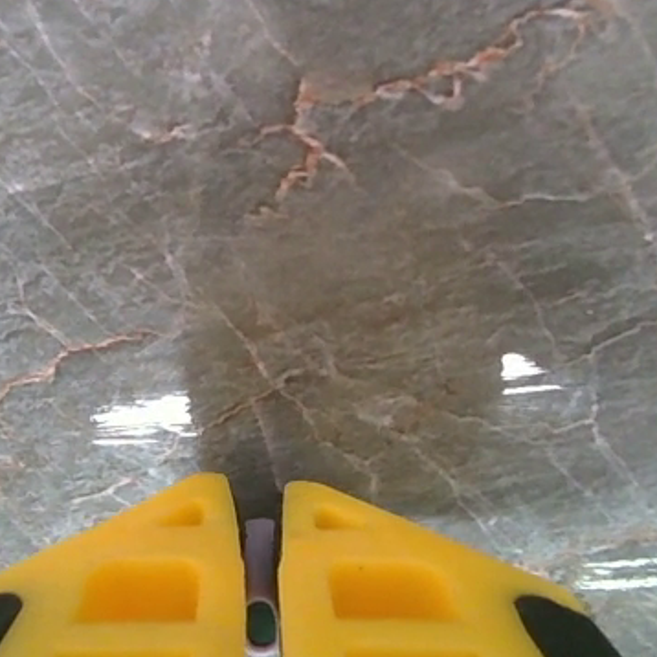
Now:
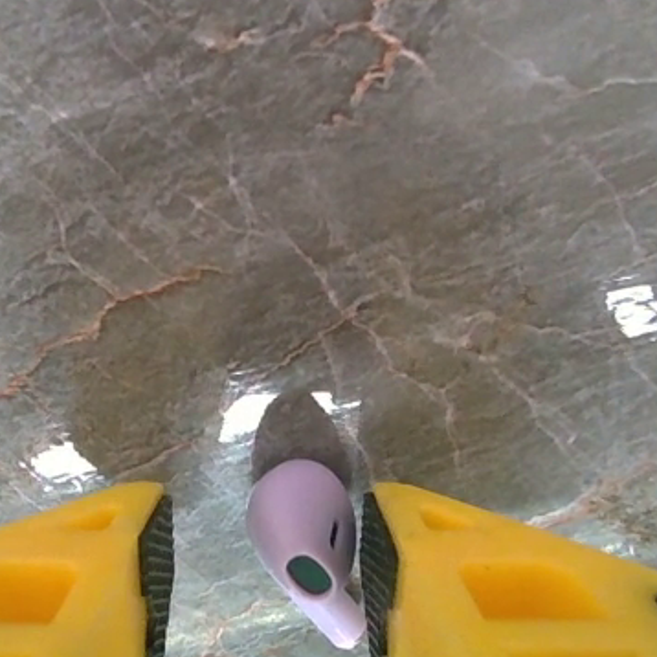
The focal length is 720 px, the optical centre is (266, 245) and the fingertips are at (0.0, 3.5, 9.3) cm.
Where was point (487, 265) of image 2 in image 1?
[408, 354]
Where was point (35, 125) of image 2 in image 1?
out of view
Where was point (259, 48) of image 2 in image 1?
[191, 142]
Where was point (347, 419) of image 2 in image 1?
[277, 477]
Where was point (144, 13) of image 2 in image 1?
[87, 105]
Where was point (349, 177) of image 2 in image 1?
[276, 263]
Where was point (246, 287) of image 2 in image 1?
[183, 351]
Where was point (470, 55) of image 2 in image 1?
[390, 163]
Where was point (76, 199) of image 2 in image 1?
[31, 260]
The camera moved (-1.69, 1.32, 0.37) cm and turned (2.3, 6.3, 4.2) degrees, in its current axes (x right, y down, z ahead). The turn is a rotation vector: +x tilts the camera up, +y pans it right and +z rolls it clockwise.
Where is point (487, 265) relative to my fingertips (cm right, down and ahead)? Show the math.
Same point in image 1: (408, 354)
Lens distortion: small
Without the rotation = (408, 354) rotated by (-2.3, -6.3, -4.2) degrees = (336, 374)
Disparity in x = 336 − 487 = -151 px
Pixels from centre = 336 − 266 = 70 px
Depth = (focal length × move right − pixels from centre × move ahead) / disparity = (720 × (-1.69) − 70 × 0.37) / (-151) = (-1216.8 − 25.9) / (-151) = -1242.7 / (-151) = 8.2 cm
Right of the camera = (x − centre x) × depth / focal length = (487 − 266) × 8.2 / 720 = 2.5 cm
Down from the camera = (y − centre y) × depth / focal length = (265 − 245) × 8.2 / 720 = 0.2 cm
From the fingertips = (right, down, depth) − fingertips = (2.5, 0.2, 8.2) − (0.0, 3.5, 9.3) = (2.5, -3.3, -1.1) cm
Between the fingers? no
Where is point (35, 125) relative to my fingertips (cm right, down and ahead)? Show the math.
Same point in image 1: out of view, so can't triangulate
Depth by eye ≈ 7.9 cm
Right of the camera = (x − centre x) × depth / focal length = (35 − 266) × 7.9 / 720 = -2.5 cm
Down from the camera = (y − centre y) × depth / focal length = (125 − 245) × 7.9 / 720 = -1.3 cm
From the fingertips = (right, down, depth) − fingertips = (-2.5, -1.3, 7.9) − (0.0, 3.5, 9.3) = (-2.5, -4.8, -1.4) cm
Between the fingers? no
